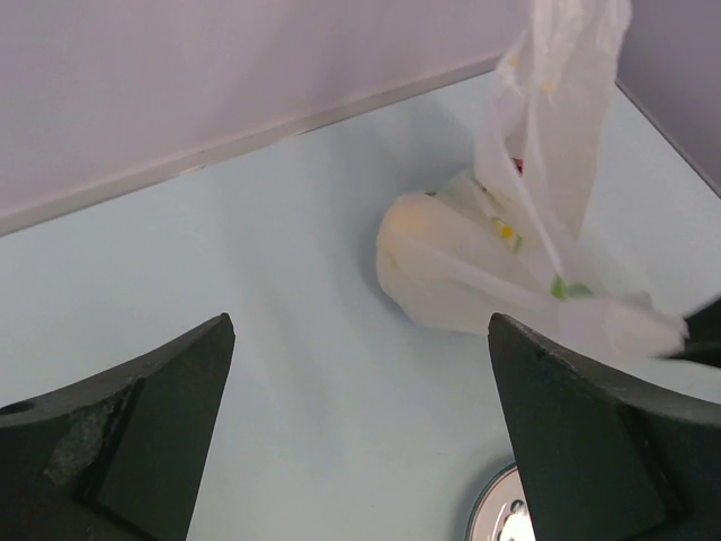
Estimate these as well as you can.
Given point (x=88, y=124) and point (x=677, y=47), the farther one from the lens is point (x=677, y=47).
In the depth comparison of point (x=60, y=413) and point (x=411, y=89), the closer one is point (x=60, y=413).
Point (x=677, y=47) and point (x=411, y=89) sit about 45.1 cm from each other.
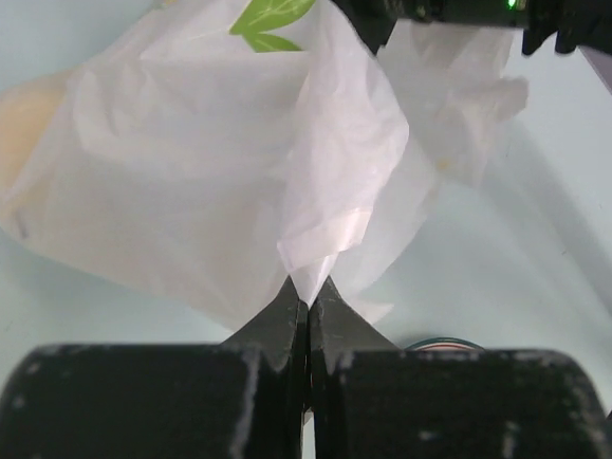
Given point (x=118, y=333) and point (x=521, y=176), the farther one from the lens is point (x=521, y=176).
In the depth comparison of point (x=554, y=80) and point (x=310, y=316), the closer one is point (x=310, y=316).
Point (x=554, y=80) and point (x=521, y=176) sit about 18.3 cm from each other.
